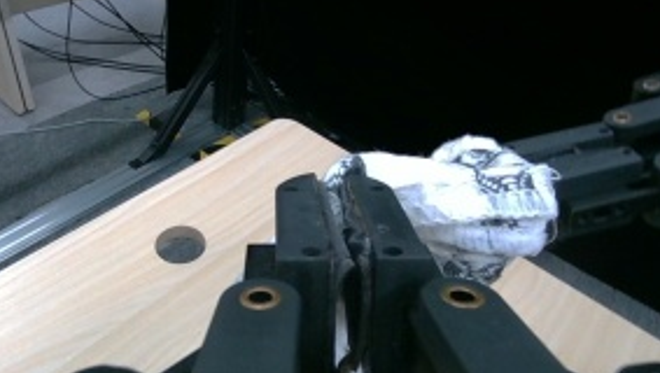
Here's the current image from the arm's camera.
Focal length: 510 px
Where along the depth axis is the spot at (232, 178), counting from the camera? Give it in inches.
22.5 inches or so.
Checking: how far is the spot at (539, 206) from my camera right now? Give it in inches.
Maybe 5.6 inches.
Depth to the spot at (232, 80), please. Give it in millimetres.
Estimated at 1492 millimetres.
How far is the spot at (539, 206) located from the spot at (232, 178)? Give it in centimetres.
About 46.2 centimetres.
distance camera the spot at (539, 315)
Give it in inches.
Roughly 19.9 inches from the viewpoint.
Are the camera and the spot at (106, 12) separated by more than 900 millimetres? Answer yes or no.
yes
